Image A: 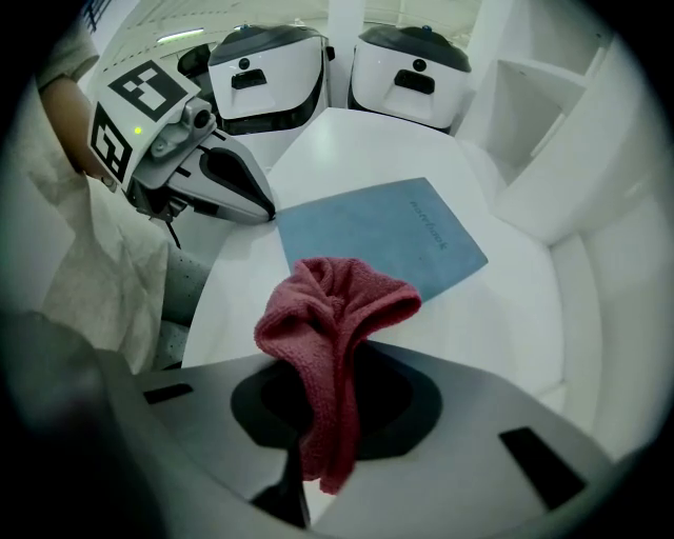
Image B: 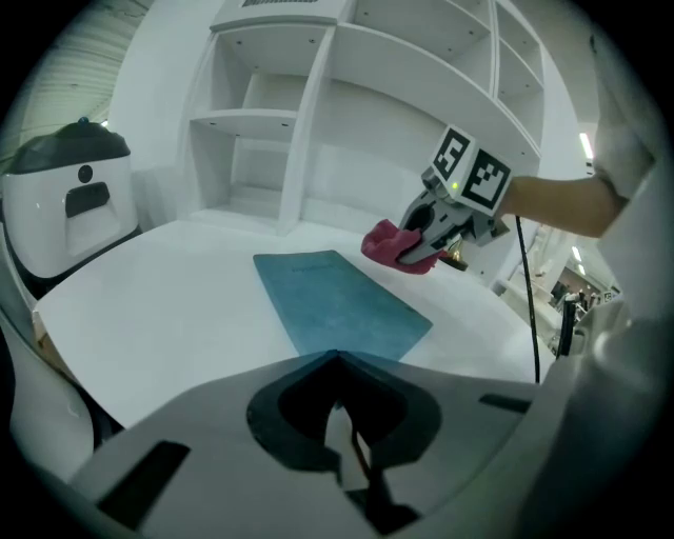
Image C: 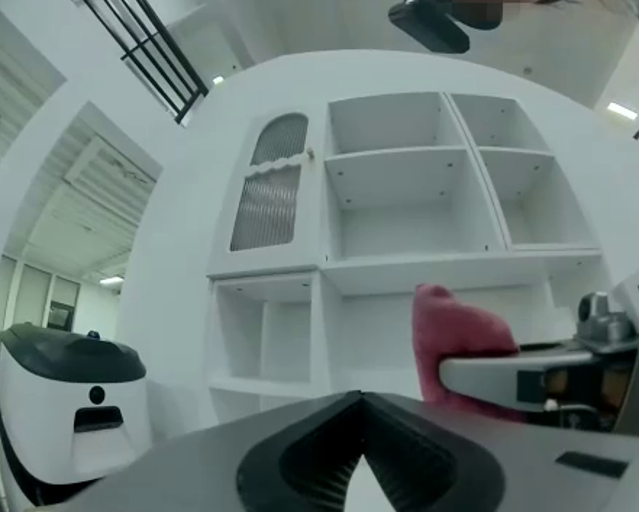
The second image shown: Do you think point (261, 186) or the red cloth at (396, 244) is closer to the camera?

red cloth at (396, 244)

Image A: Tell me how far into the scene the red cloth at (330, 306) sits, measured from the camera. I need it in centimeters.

11.2

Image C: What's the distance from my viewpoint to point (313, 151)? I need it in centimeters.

60.9

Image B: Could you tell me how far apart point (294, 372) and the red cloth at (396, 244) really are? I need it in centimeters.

18.9

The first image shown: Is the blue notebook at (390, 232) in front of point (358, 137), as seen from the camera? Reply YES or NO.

YES

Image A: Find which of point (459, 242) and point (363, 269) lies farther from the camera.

point (459, 242)

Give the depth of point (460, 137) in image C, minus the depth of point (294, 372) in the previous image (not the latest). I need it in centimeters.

43.4

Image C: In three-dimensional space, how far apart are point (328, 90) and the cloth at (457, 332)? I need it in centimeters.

158.9

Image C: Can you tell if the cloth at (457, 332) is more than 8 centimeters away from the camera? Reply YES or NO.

YES

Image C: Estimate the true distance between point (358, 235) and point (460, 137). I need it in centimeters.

44.1

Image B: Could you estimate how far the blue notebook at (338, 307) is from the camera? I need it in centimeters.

17.2

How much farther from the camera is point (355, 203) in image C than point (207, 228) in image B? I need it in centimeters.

46.4

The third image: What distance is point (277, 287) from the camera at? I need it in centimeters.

55.8

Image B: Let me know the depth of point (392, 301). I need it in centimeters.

20.3

